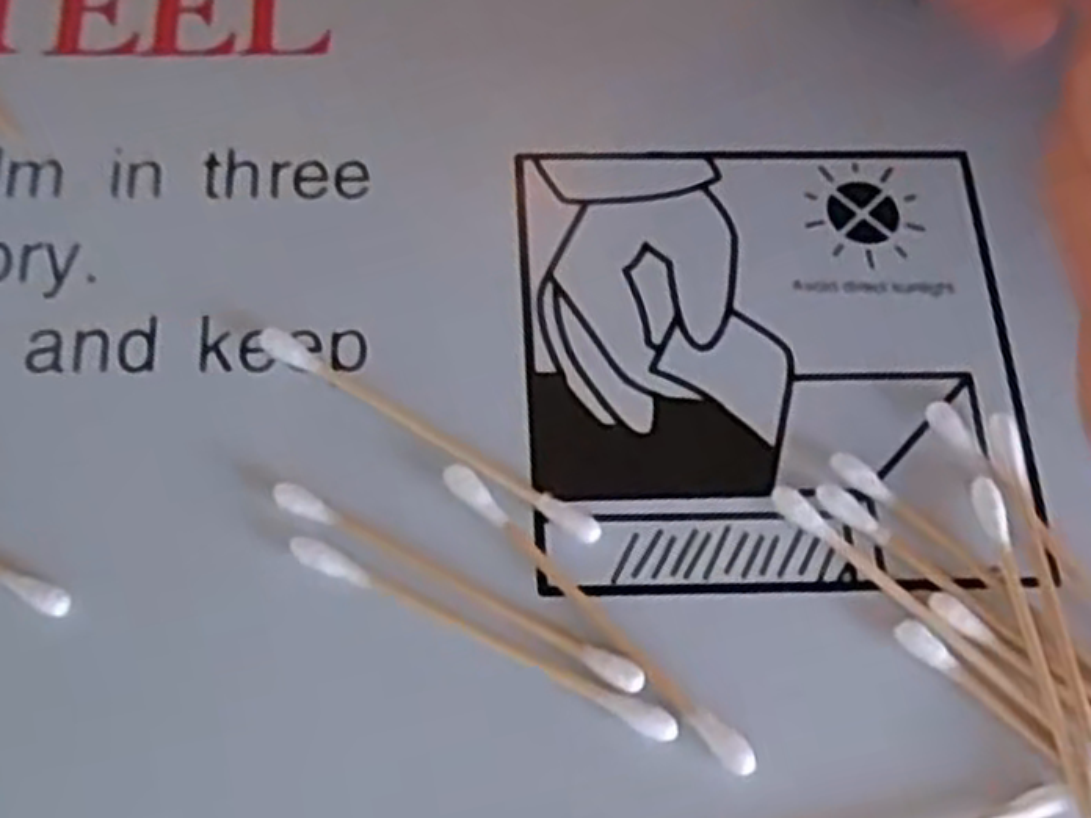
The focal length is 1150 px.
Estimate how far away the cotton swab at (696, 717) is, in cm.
19.7
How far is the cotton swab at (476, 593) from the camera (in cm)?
19.7
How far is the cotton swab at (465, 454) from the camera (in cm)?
20.8
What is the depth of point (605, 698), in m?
0.192
